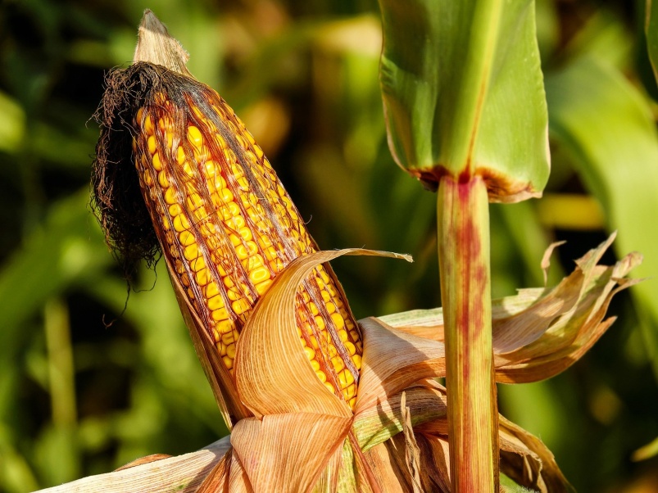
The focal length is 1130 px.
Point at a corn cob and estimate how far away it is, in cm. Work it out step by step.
Position in the image: (236, 229)
Opposite edges: (152, 99), (351, 406)
Apparent size = sqrt((351 - 152)^2 + (406 - 99)^2) = 366 px
Real size ≈ 14.5 cm
Depth = focal length * real size / apparent size = 1130 * 14.5 / 366 = 44.8 cm
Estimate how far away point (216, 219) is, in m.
0.444
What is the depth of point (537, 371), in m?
0.470
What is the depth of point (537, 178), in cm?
39.7
